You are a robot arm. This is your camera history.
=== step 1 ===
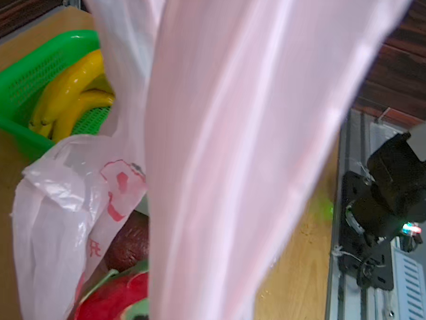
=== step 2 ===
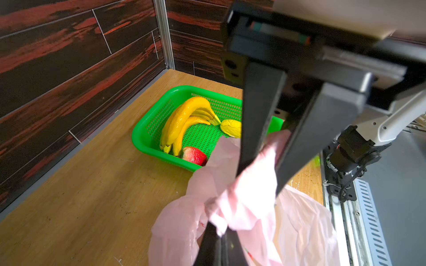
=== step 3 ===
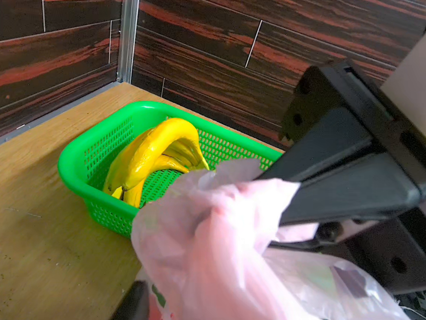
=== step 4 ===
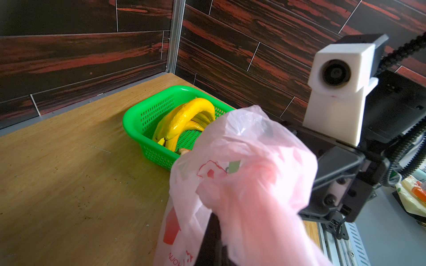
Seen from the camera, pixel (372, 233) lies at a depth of 436mm.
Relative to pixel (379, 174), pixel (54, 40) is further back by 194mm.
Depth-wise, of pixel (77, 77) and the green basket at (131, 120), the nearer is the green basket at (131, 120).
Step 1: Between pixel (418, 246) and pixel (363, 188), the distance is 108mm.
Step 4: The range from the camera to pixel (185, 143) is 430mm.
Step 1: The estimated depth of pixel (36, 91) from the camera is 454mm.
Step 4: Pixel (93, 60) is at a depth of 407mm.
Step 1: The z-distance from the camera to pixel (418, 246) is 563mm.
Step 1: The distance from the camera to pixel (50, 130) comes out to 417mm.
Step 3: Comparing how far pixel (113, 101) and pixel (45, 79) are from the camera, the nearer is pixel (45, 79).
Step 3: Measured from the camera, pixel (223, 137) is 477mm away.
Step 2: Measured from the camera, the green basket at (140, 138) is 369mm away.
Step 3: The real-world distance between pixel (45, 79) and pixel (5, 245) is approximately 337mm.
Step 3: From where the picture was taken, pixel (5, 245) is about 303mm away.
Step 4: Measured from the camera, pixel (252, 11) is 532mm away.
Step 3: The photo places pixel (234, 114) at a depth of 737mm.
